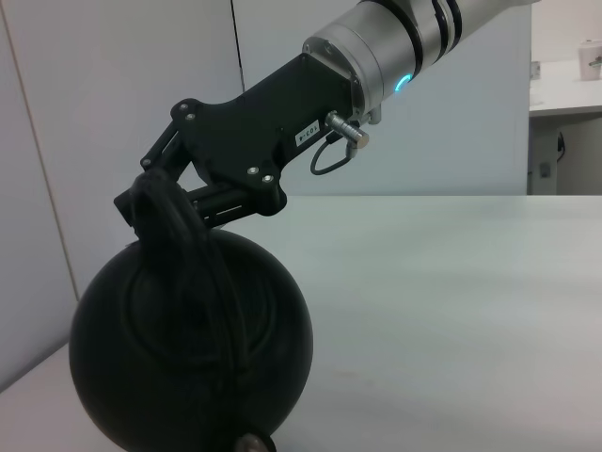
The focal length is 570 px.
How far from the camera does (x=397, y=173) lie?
33.60 inches

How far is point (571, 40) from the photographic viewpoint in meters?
2.19

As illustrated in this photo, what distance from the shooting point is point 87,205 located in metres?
0.58

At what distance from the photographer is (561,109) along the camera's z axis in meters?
1.55

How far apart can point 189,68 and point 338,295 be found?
1.232 ft

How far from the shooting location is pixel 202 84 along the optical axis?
77.9 cm

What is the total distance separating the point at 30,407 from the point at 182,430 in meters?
0.26

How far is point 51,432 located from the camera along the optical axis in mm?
420

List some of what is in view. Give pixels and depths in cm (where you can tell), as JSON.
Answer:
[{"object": "handle", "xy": [180, 236]}, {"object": "pale wall", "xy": [113, 95], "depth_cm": 61.7}, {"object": "teapot", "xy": [194, 352]}]

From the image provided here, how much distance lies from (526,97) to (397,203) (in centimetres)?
21.7

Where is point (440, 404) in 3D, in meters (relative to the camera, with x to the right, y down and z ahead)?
(0.100, 0.120, 0.394)

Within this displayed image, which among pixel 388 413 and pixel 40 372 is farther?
pixel 40 372

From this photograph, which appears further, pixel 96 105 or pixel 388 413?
pixel 96 105

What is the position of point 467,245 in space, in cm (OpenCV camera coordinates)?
(19.4, 1.9, 64.7)

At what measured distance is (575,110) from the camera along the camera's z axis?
154.5 cm

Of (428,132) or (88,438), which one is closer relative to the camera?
(88,438)

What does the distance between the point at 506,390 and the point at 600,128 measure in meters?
1.50

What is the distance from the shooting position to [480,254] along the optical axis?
618 mm
